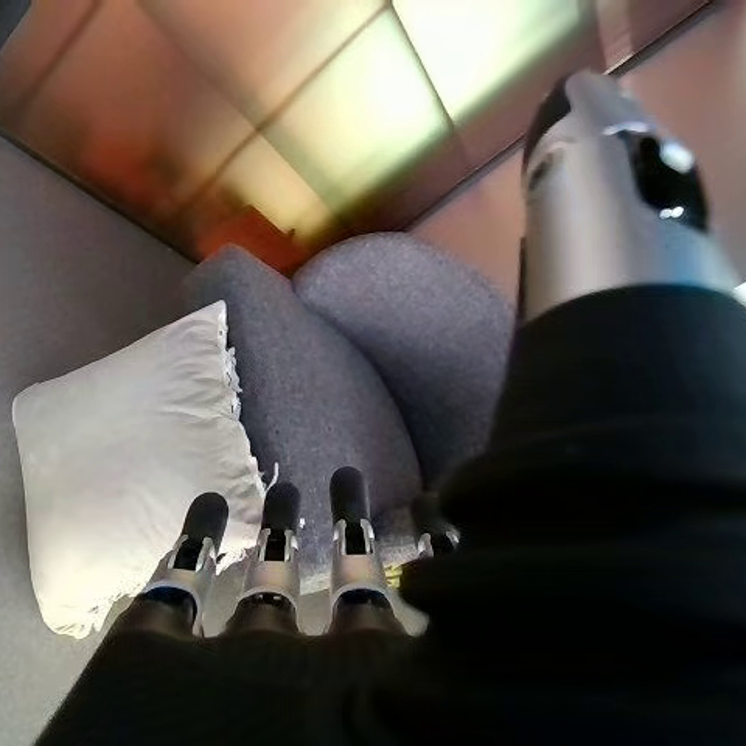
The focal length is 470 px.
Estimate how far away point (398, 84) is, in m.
1.312
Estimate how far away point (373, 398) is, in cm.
111.7
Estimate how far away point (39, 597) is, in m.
0.690
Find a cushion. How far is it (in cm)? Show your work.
Pixel: (135, 434)
Edges: (25, 496), (249, 448)
Span in pixels = sqrt((249 - 25)^2 + (496 - 448)^2) = 229 px
Physical span: about 34.3 cm
Depth = focal length * physical span / span in pixels = 470 * 34.3 / 229 = 70.4 cm
